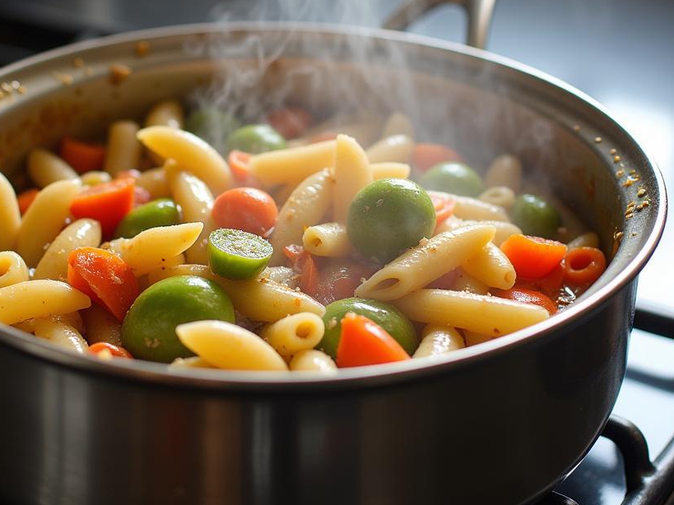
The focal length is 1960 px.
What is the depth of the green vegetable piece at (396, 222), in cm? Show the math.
Edges: (346, 222), (436, 222)
True span ≈ 2.8 cm
Span in the image = 436 − 346 = 90 px
Distance from the camera = focal length × true span / span in the image = 1960 × 2.8 / 90 = 61.0 cm
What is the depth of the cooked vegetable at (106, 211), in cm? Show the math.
Edges: (134, 180), (101, 228)
True span ≈ 2.0 cm
Span in the image = √((134 − 101)² + (228 − 180)²) = 58 px
Distance from the camera = focal length × true span / span in the image = 1960 × 2.0 / 58 = 67.6 cm
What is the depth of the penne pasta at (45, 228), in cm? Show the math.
Edges: (78, 179), (26, 263)
True span ≈ 3.3 cm
Span in the image = √((78 − 26)² + (263 − 179)²) = 99 px
Distance from the camera = focal length × true span / span in the image = 1960 × 3.3 / 99 = 65.3 cm
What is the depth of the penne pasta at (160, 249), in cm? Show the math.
Edges: (119, 255), (203, 227)
True span ≈ 2.8 cm
Span in the image = √((203 − 119)² + (255 − 227)²) = 89 px
Distance from the camera = focal length × true span / span in the image = 1960 × 2.8 / 89 = 61.7 cm
